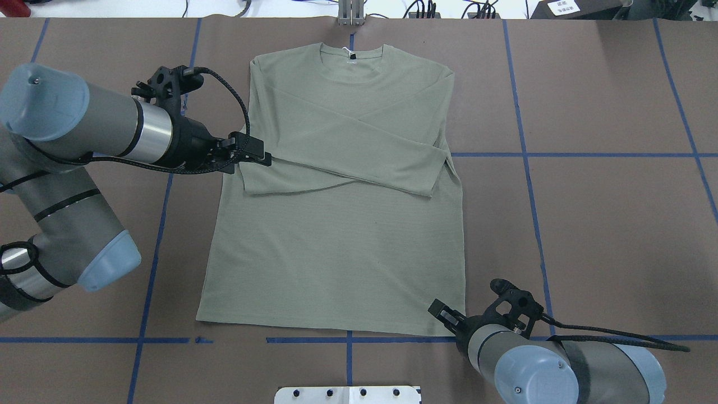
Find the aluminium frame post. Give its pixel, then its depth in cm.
(350, 12), 98.9 cm
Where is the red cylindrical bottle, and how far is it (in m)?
(10, 8), 1.119 m
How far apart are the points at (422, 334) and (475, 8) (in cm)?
96.4
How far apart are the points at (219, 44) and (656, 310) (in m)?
1.155
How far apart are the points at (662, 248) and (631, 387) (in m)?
0.521
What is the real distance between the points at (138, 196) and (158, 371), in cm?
36.9
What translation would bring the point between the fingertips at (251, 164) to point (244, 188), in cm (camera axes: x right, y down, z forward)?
-7.0, 3.4, 19.7
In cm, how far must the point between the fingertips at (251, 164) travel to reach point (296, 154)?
23.4
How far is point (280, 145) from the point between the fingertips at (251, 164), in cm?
23.9
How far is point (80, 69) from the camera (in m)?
0.979
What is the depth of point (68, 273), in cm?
46.3
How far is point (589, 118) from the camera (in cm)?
93.8
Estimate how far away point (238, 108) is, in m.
0.943
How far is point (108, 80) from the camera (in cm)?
96.8
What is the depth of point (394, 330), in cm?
76.1
